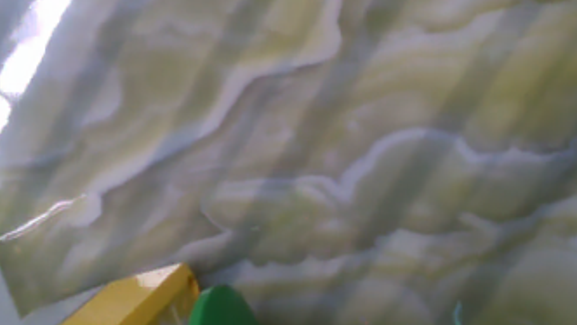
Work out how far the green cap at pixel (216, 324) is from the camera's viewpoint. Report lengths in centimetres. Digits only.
23.7
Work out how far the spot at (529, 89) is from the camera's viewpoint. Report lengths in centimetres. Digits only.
26.1
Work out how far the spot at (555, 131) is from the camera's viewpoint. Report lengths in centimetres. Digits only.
26.2
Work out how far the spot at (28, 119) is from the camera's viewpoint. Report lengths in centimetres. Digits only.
29.9
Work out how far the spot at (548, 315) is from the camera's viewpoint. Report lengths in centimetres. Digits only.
27.4
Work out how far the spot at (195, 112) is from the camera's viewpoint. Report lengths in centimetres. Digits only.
28.5
